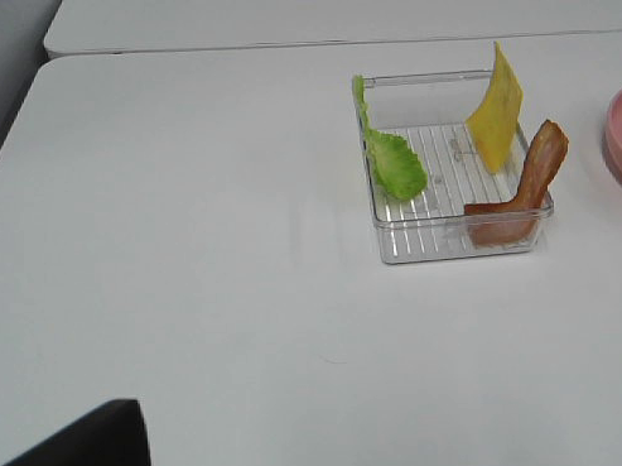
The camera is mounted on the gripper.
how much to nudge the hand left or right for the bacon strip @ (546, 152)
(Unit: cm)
right 11.7
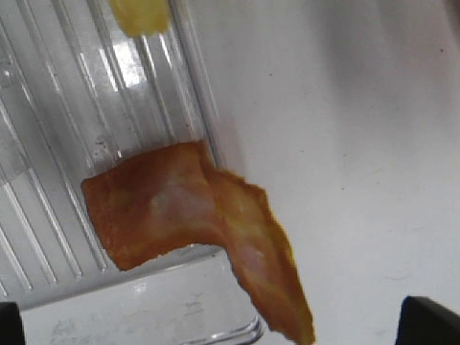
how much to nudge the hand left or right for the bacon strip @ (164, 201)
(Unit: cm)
left 1.7
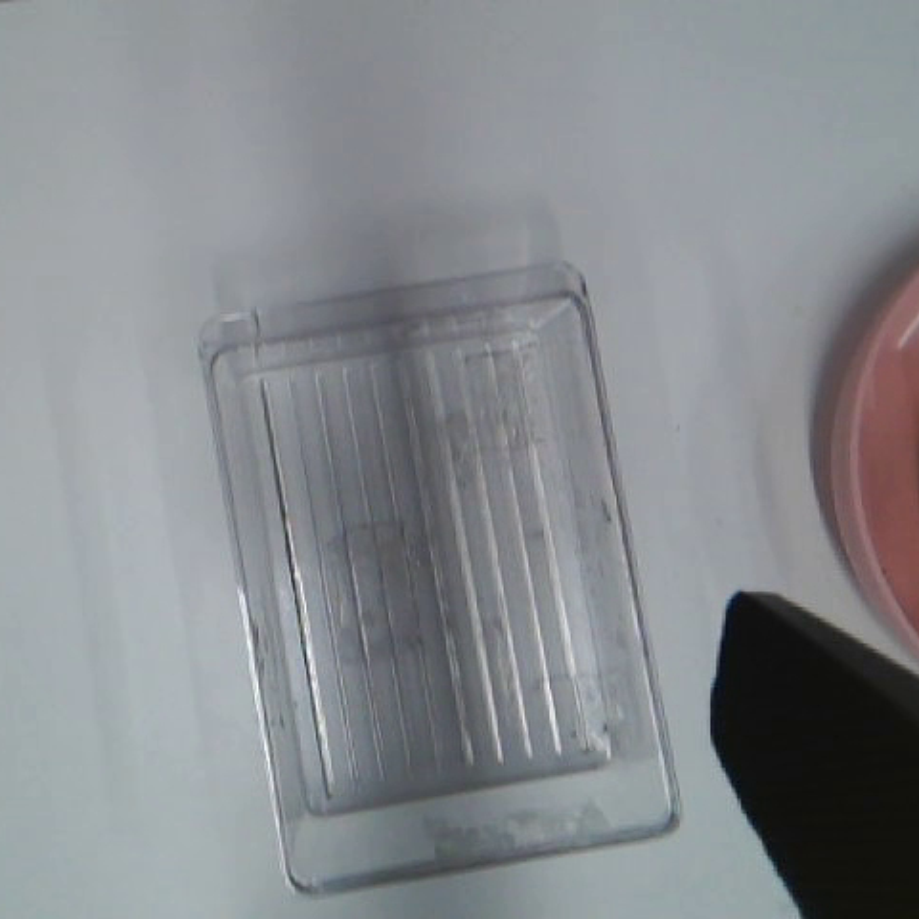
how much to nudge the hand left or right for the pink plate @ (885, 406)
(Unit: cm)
right 21.0
